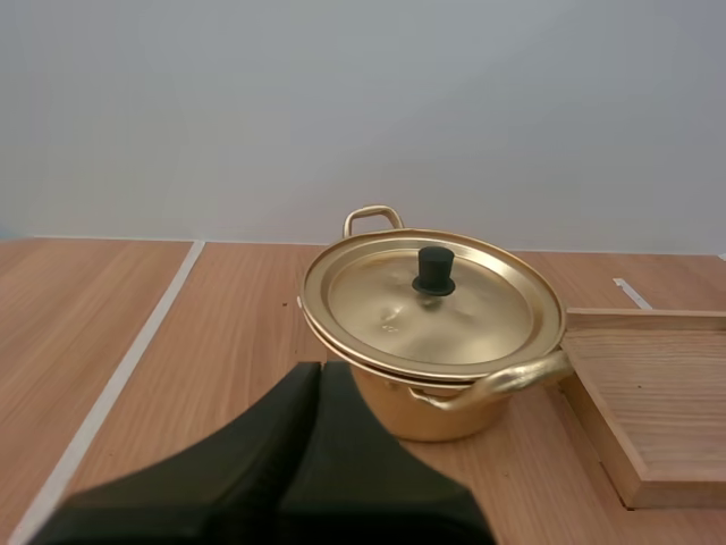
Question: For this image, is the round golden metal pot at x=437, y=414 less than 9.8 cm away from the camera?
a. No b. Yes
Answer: a.

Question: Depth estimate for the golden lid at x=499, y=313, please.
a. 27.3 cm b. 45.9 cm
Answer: a.

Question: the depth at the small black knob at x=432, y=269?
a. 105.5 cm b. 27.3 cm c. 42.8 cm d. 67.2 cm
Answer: b.

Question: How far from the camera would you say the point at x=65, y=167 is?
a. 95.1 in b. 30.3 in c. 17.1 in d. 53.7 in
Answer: c.

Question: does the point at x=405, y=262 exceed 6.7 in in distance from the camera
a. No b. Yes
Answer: b.

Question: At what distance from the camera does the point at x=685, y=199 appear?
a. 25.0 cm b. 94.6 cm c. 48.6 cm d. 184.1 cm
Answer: c.

